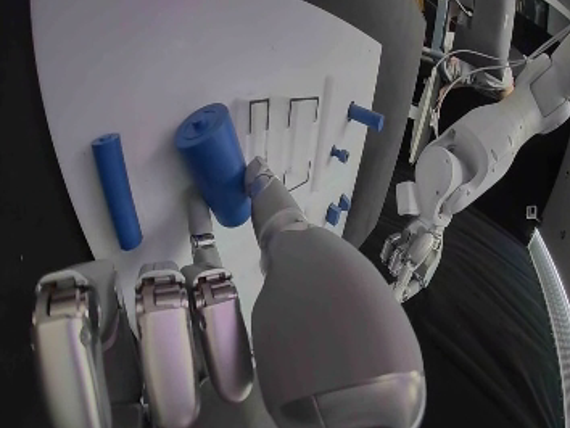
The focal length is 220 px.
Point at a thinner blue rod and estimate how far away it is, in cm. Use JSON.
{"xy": [116, 192], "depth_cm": 9.4}
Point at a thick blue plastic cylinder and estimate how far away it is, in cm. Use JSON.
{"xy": [214, 166], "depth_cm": 11.5}
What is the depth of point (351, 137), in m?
0.275
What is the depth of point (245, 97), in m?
0.138
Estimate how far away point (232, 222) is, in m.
0.144
